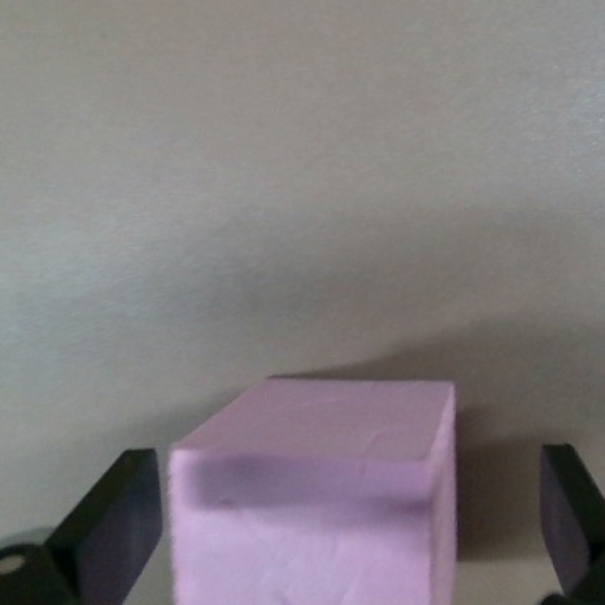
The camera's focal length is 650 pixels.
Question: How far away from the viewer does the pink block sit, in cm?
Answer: 14 cm.

